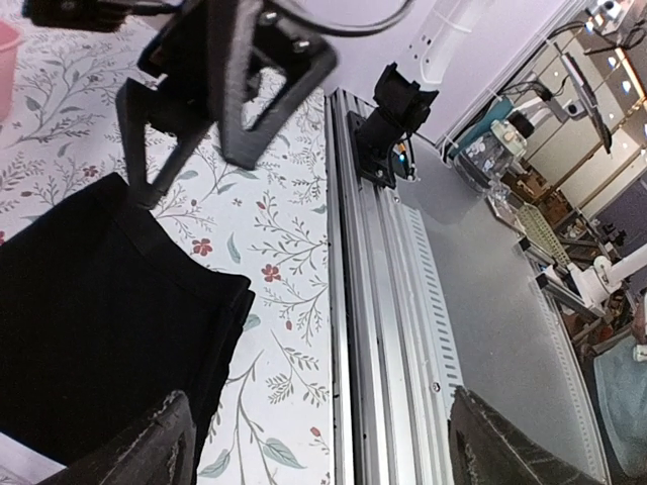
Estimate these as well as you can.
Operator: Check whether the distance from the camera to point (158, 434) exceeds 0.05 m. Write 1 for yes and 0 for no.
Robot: 1
